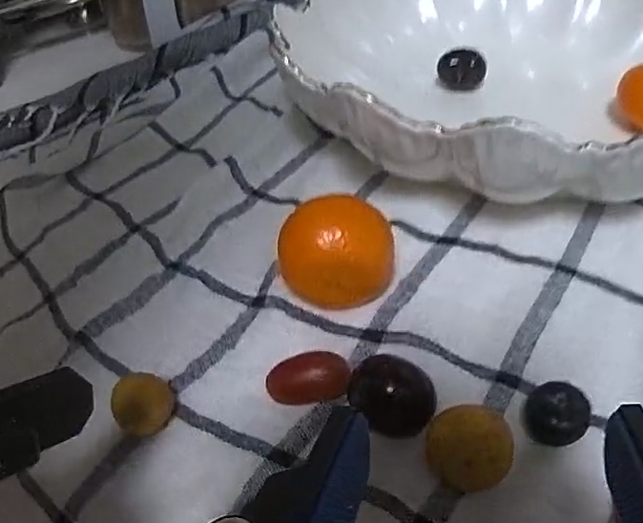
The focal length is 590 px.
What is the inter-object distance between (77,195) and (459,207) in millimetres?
223

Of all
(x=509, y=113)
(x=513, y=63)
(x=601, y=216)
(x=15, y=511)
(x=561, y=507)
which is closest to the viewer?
(x=561, y=507)

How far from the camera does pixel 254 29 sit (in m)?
0.444

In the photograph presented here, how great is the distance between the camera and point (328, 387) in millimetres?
196

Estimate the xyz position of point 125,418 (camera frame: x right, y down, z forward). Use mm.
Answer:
(-72, 54, 196)

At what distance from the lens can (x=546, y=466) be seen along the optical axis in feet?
0.547

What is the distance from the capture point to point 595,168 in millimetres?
199

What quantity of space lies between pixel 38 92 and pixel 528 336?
1.580 ft

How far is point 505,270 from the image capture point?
0.232 meters

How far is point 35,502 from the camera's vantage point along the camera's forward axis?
187 millimetres

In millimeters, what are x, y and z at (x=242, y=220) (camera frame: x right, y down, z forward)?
(-39, -19, 284)

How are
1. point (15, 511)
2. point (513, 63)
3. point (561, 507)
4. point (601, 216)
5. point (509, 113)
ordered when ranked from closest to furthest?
point (561, 507) → point (15, 511) → point (601, 216) → point (509, 113) → point (513, 63)

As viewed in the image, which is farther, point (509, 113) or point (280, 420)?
point (509, 113)

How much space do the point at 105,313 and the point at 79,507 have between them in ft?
0.296

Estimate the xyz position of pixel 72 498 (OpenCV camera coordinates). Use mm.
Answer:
(-95, 82, 188)

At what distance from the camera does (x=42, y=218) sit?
32.0 cm

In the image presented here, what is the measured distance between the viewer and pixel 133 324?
243mm

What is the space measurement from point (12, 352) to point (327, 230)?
15.9 cm

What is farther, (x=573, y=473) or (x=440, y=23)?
(x=440, y=23)

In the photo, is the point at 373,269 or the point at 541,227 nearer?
the point at 373,269

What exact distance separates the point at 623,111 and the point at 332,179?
158 millimetres

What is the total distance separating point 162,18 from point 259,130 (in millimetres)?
157

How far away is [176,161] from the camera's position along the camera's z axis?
13.29 inches
